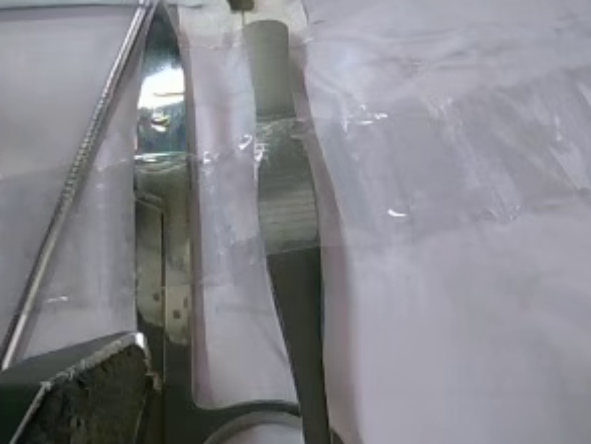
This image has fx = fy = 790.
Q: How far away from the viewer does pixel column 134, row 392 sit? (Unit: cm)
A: ~9.7cm
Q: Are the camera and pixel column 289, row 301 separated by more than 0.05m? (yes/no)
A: yes
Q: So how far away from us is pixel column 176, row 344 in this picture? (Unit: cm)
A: ~10.8cm
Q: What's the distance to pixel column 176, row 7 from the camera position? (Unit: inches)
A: ~6.8in
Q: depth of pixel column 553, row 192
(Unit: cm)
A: ~11.9cm
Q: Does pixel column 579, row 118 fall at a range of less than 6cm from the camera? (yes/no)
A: no
